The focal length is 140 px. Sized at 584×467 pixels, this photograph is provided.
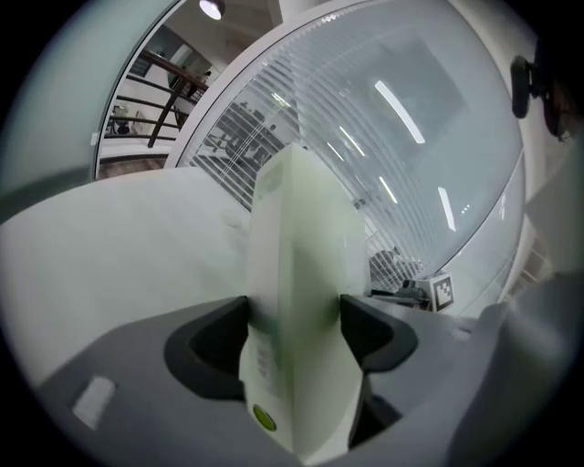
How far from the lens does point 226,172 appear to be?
0.388 metres

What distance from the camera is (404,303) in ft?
0.566

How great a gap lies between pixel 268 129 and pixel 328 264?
396 mm

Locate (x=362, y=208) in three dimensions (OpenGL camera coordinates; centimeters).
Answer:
(21.7, 6.6, -40.2)

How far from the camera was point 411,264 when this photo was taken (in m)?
0.459

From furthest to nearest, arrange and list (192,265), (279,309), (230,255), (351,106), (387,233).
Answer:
1. (387,233)
2. (351,106)
3. (230,255)
4. (192,265)
5. (279,309)

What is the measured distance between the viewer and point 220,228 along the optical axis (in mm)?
262

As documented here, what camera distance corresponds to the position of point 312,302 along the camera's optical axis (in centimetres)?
7.4

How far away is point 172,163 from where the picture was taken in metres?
0.340

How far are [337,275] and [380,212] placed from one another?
1.314ft

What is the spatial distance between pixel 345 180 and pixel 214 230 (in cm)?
36.2

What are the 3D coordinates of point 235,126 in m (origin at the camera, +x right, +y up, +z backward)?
(-0.166, 0.299, -0.327)

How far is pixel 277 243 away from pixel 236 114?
441 mm

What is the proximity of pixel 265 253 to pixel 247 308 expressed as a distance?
38 mm

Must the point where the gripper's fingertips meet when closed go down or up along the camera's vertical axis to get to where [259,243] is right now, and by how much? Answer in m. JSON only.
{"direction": "up", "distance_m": 0.045}

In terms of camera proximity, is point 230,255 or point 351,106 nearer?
point 230,255

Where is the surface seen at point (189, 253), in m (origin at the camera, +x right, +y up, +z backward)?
(-0.161, -0.037, -0.182)

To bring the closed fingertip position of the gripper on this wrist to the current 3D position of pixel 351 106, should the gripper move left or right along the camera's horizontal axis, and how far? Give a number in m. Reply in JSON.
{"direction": "right", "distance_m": 0.151}

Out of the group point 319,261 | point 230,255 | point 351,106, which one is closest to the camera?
point 319,261

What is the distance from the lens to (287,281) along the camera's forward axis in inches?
2.57

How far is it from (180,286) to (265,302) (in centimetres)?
15.5

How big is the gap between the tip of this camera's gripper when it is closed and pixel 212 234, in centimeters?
20.9

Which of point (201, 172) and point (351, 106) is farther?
point (201, 172)

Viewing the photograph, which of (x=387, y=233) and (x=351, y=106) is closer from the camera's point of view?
(x=351, y=106)

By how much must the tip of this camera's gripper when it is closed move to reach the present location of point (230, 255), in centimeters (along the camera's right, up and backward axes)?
(-12.2, 0.5, -12.5)

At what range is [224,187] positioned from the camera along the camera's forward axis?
399mm

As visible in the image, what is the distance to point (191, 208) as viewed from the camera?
0.795 ft
